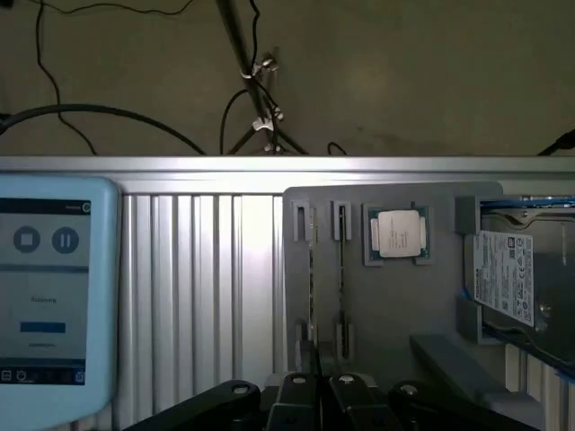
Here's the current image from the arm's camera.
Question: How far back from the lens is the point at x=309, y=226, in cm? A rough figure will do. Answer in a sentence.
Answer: In camera coordinates, the point at x=309, y=226 has a depth of 31cm.

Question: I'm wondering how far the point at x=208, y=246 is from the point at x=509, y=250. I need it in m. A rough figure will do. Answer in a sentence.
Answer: The distance of the point at x=509, y=250 from the point at x=208, y=246 is about 0.25m.

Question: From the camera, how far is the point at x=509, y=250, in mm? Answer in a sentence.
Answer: The depth of the point at x=509, y=250 is 257mm.

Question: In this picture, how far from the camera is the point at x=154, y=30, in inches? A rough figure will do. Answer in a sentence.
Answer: Along the camera's viewing axis, the point at x=154, y=30 is 46in out.

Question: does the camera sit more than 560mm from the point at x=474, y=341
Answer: No

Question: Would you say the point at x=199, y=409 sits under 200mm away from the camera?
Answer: Yes

